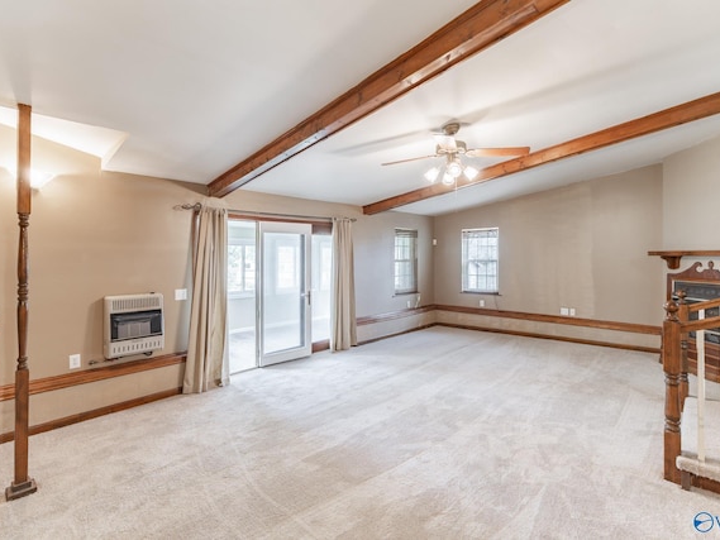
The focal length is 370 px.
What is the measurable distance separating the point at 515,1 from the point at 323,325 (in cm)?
538

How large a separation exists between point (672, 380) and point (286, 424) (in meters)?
3.12

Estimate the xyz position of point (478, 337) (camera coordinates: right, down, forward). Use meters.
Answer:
(2.32, 1.31, 7.15)

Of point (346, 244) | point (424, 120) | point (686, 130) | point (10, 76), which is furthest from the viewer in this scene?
point (346, 244)

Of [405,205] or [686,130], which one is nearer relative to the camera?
[686,130]

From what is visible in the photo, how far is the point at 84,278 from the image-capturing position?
12.2 feet

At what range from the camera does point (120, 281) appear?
3.95 metres

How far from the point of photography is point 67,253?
361 cm

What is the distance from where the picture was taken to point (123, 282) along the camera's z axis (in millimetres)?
3965

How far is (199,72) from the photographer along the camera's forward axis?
7.77 ft

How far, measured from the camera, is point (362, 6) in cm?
193

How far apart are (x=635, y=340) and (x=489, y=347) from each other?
91.5 inches

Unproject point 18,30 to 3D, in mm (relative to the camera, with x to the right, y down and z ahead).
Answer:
(-1765, -1237, 1946)

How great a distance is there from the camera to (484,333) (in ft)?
24.6

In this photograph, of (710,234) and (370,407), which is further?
(710,234)

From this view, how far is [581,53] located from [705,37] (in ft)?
2.83

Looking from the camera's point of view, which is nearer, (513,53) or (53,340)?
(513,53)

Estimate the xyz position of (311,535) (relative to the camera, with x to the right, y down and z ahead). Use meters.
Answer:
(-0.27, 1.51, 2.10)

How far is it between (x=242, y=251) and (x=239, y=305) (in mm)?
1180

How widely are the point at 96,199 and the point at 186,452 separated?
263 centimetres

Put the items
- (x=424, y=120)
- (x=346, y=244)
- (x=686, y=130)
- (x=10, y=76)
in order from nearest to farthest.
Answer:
(x=10, y=76), (x=424, y=120), (x=686, y=130), (x=346, y=244)

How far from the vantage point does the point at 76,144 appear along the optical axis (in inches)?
140

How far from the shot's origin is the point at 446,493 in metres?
2.45
